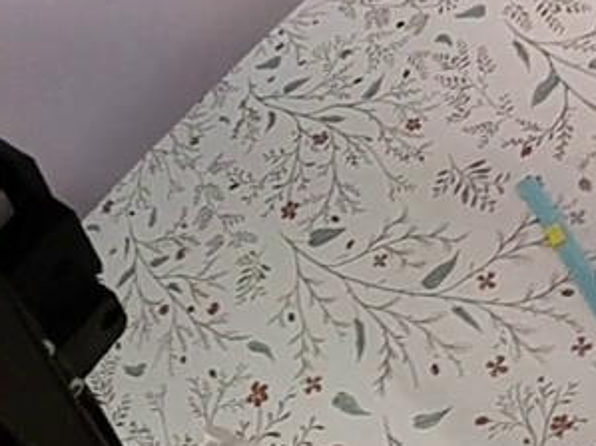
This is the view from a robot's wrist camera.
is the spot at pixel (34, 279) further away than 300 millimetres from cam

No.

Checking: how far is the spot at pixel (555, 212) from my camera right now?

443 millimetres.

Is the spot at pixel (102, 317) nearer to the point the photo was taken from than the spot at pixel (236, 172)?

Yes.

What's the camera depth reading for the spot at pixel (256, 303)?

542 millimetres.

How far is it from the spot at pixel (102, 317) over to the spot at pixel (246, 387)?

334 millimetres.

Camera-to-spot at pixel (399, 285) range?

480 millimetres.

Judging from the image, how far is the spot at pixel (256, 303) from the spot at pixel (236, 172)?

153 millimetres.

Does the gap between the lens and the spot at pixel (246, 387) exceed 1000 millimetres?

No.

